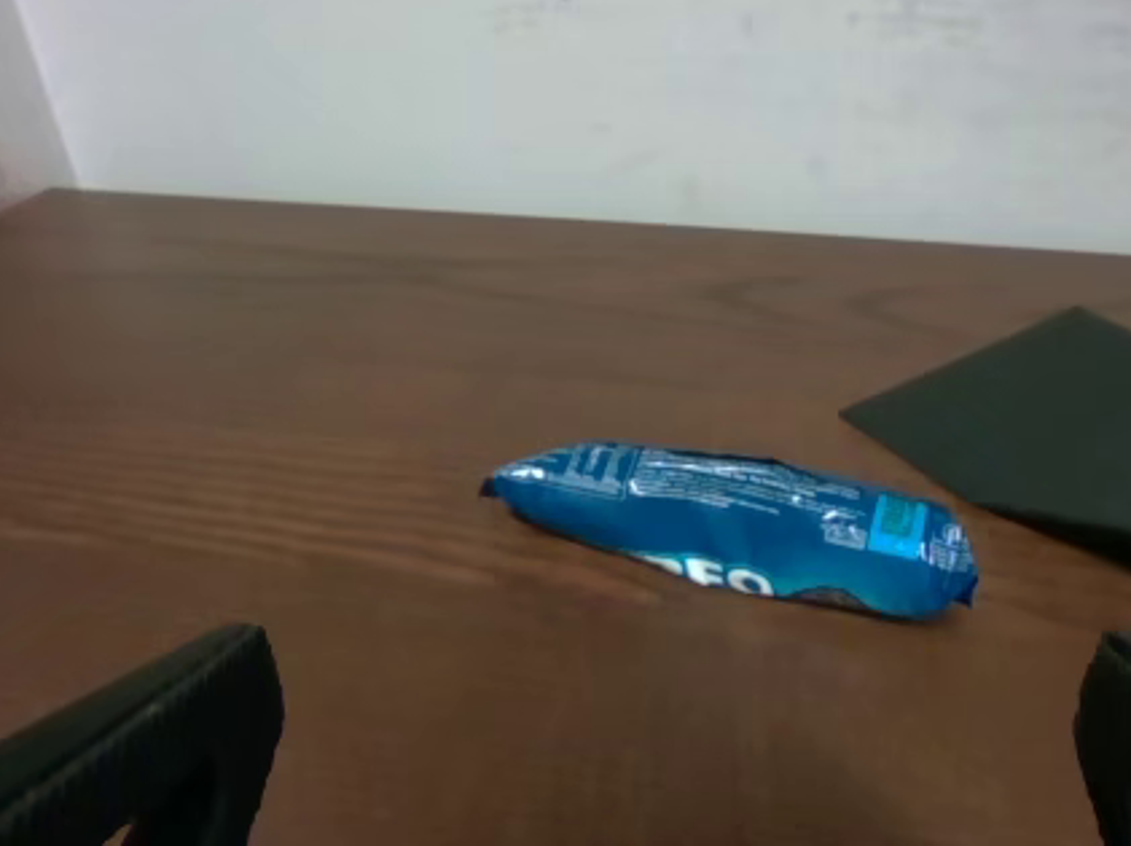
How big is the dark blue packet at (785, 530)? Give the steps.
Real size ≈ 17.6 cm
Opposite edges: (494, 475), (974, 567)
Apparent size = √((974 − 494)² + (567 − 475)²) = 489 px
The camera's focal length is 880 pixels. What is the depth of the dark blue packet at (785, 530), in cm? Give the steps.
Distance = focal length × real size / apparent size = 880 × 17.6 / 489 = 31.7 cm
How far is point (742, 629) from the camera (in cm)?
31.2
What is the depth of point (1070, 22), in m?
0.533
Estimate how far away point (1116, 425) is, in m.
0.415
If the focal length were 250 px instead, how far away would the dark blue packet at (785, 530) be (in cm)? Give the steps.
Distance = focal length × real size / apparent size = 250 × 17.6 / 489 = 9.0 cm
